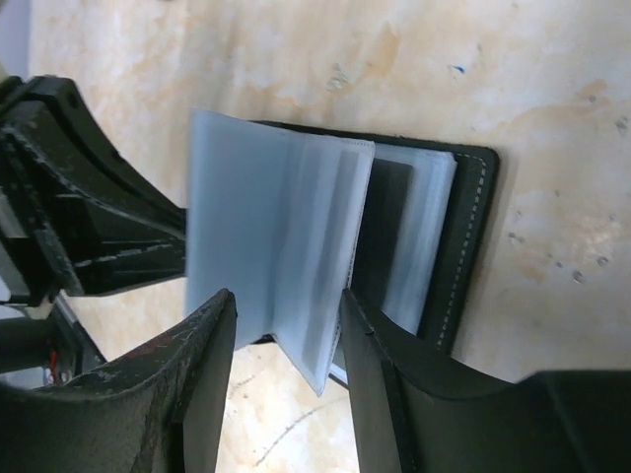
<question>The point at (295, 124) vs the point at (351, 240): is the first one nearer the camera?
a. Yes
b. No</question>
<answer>b</answer>
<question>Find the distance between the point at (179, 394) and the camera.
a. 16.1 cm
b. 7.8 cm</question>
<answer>b</answer>
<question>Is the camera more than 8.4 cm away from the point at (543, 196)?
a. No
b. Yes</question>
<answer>b</answer>
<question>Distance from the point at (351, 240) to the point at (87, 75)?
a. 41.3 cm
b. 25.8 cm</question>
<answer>a</answer>
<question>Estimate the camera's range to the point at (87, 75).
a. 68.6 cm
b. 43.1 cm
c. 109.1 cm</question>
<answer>b</answer>
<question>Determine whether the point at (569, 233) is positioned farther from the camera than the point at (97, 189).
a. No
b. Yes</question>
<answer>a</answer>
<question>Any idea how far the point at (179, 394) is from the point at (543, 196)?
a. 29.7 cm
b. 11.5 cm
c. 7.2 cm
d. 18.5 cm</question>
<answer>b</answer>
